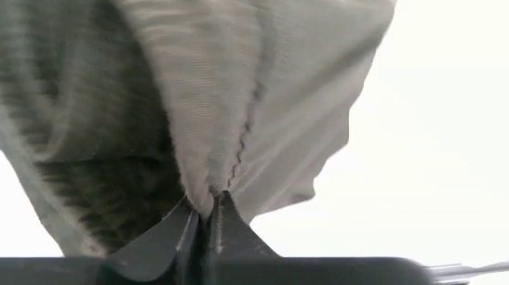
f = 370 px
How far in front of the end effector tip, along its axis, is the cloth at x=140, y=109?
4.4 centimetres or so.
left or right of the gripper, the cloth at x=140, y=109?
Left, judging by the image.
